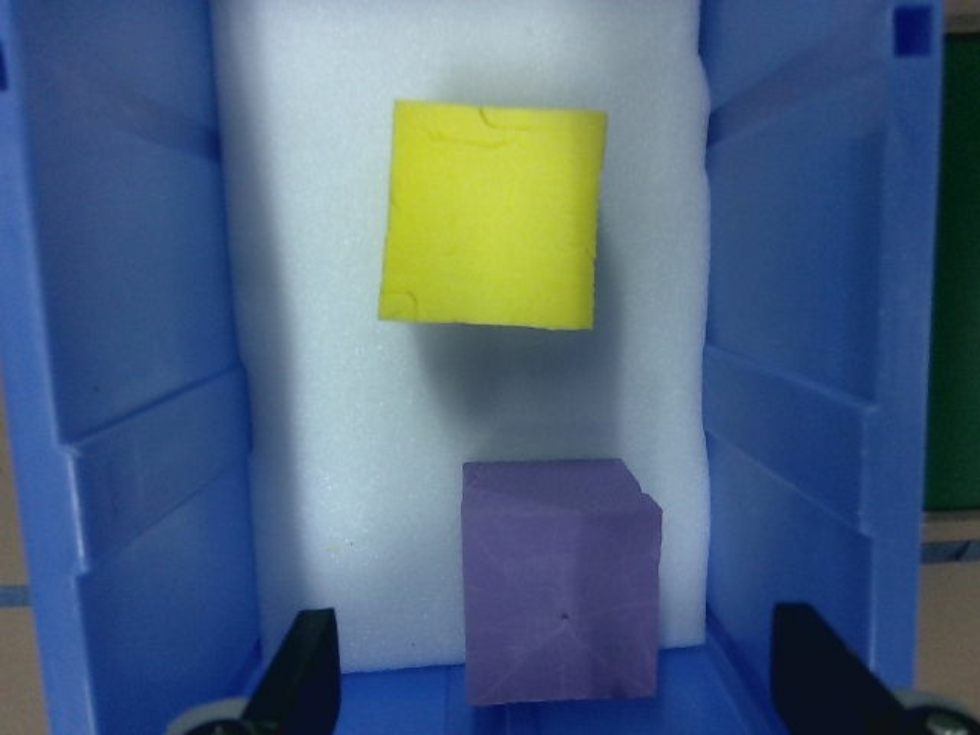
Q: Please tell me the depth of the yellow block seen at (490, 213) as seen from the camera. Tell me briefly.
A: About 19.3 cm from the camera.
Q: Would you mind estimating how wide the yellow block seen at (490, 213) is? Tell me briefly.
A: 5.7 cm wide.
Q: Check whether the purple block seen at (561, 581) measures more than 2.7 cm from side to side.
A: yes
Q: How far is the purple block seen at (561, 581) from where the picture was taken? Answer in a sentence.
A: I'd estimate 20.8 cm.
